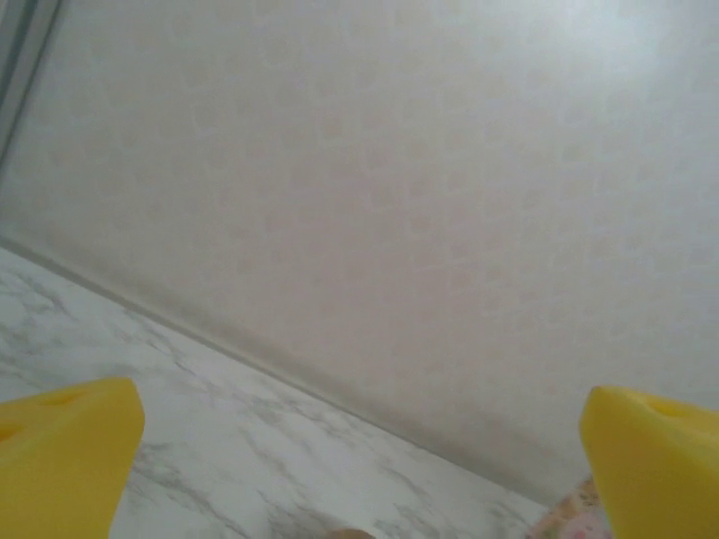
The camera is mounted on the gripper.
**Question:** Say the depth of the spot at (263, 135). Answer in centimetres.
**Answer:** 51.9cm, roughly.

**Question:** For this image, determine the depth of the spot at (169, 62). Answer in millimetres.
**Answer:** It's roughly 484mm from the lens.

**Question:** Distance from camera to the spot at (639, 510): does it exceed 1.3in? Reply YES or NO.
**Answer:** YES

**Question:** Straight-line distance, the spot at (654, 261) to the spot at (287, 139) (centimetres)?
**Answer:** Around 52.6cm.

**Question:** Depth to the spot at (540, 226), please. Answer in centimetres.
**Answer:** Estimated at 57.9cm.

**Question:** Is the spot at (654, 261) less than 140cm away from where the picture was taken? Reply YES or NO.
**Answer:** YES

